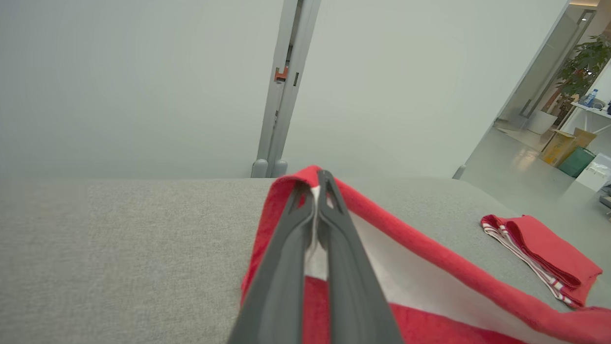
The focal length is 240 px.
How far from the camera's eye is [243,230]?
0.30 metres

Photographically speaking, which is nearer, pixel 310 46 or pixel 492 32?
pixel 310 46

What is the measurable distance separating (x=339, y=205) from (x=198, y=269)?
213 millimetres

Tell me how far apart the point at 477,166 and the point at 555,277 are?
2016mm

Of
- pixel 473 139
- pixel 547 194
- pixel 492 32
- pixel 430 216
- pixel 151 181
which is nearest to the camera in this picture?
pixel 151 181

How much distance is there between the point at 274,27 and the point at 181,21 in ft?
0.63

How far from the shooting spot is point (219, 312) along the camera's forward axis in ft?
0.69

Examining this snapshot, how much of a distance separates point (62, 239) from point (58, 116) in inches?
15.30

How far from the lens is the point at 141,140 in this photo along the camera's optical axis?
0.55 meters

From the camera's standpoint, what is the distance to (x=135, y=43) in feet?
1.47

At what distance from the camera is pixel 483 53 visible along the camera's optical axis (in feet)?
2.57

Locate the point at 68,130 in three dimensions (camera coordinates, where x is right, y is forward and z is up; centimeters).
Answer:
(-49.9, 47.8, 8.8)

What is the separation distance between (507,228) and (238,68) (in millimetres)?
632

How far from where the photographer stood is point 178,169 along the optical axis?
619 millimetres

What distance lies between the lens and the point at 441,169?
107.4 cm

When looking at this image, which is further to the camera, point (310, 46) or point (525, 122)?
point (525, 122)

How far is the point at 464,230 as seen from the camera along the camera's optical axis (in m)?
0.42

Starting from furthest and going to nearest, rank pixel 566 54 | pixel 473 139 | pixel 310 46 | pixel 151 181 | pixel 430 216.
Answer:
1. pixel 566 54
2. pixel 473 139
3. pixel 310 46
4. pixel 430 216
5. pixel 151 181

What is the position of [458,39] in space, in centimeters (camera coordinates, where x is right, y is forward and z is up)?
(48.3, 71.4, 41.9)

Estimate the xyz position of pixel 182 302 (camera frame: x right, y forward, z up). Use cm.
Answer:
(-10.9, 21.1, -11.6)

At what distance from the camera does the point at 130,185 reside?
1.049 feet

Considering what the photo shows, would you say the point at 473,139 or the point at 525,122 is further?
the point at 525,122

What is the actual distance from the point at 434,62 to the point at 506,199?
1.48 m
